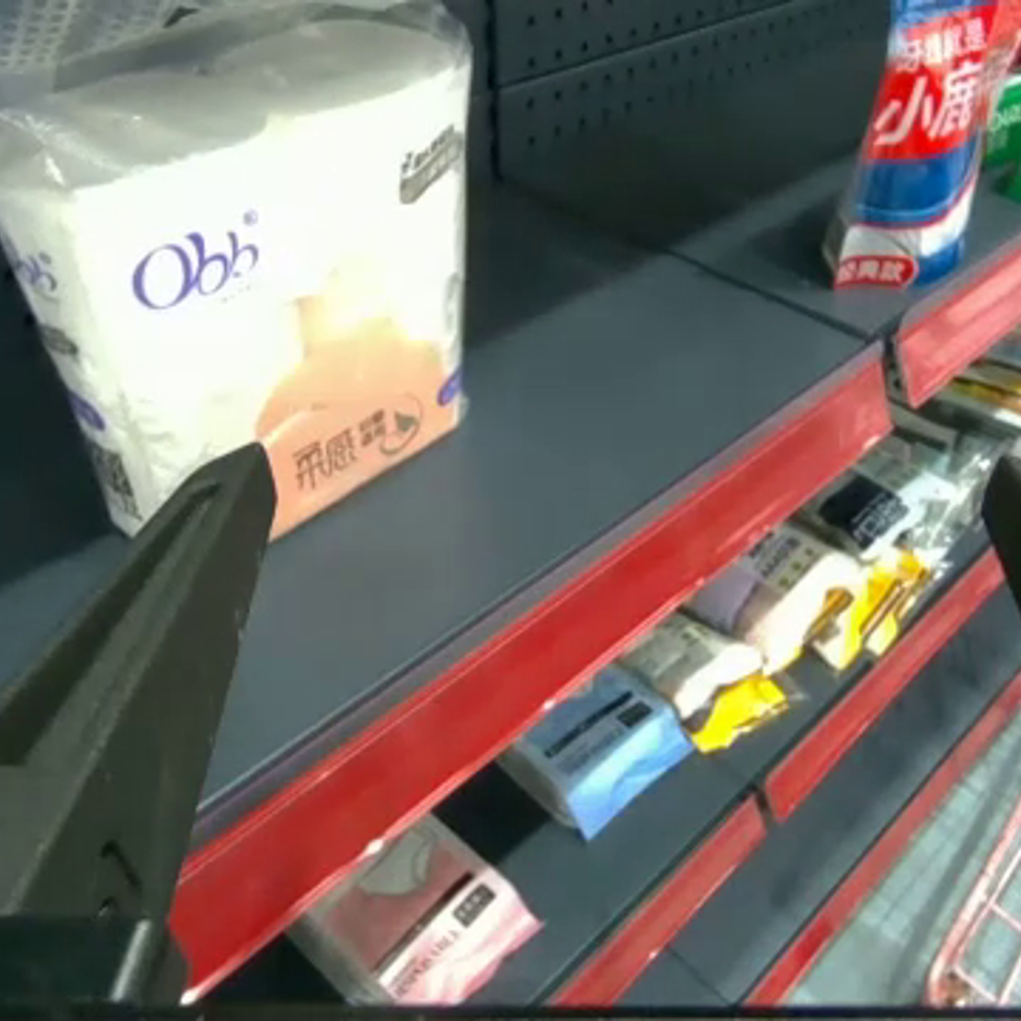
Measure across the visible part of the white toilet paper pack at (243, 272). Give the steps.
True size ≈ 15.1 cm
Edges: (36, 317), (460, 226)
Apparent size = √((460 − 36)² + (317 − 226)²) = 434 px
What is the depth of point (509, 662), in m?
0.353
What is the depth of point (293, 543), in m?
0.380
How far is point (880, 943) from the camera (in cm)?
118.6
